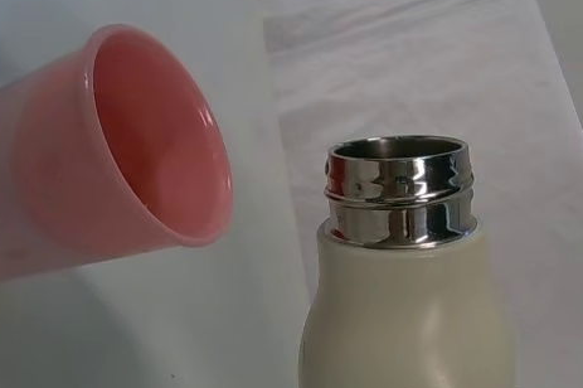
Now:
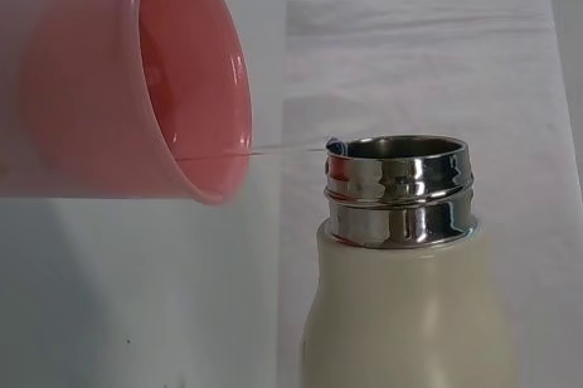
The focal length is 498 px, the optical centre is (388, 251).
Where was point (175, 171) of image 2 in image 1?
[158, 227]
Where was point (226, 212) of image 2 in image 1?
[241, 237]
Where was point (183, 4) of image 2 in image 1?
[140, 72]
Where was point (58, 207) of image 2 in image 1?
[79, 270]
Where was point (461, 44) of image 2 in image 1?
[439, 22]
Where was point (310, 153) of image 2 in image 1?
[314, 161]
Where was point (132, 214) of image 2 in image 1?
[151, 261]
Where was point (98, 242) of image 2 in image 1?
[125, 293]
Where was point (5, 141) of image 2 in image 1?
[15, 231]
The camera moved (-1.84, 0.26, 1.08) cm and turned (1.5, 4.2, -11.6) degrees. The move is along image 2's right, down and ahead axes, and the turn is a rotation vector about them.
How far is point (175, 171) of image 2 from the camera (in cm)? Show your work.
Same point in image 1: (158, 227)
Lens distortion: small
With the camera's turn undone = (158, 227) rotated by (-1.5, -4.2, 11.6) degrees = (122, 188)
Disparity in x = 122 − 175 = -53 px
Pixels from centre = 122 − 388 = -266 px
Depth = (focal length × move right − pixels from centre × move ahead) / disparity = (498 × (-1.84) − (-266) × 1.08) / (-53) = (-916.32 − (-287.28)) / (-53) = -629.04 / (-53) = 11.9 cm
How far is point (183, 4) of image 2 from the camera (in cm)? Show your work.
Same point in image 1: (140, 72)
Lens distortion: small
With the camera's turn undone = (140, 72) rotated by (-1.5, -4.2, 11.6) degrees = (137, 29)
Disparity in x = 137 − 183 = -46 px
Pixels from centre = 137 − 388 = -251 px
Depth = (focal length × move right − pixels from centre × move ahead) / disparity = (498 × (-1.84) − (-251) × 1.08) / (-46) = (-916.32 − (-271.08)) / (-46) = -645.24 / (-46) = 14.0 cm
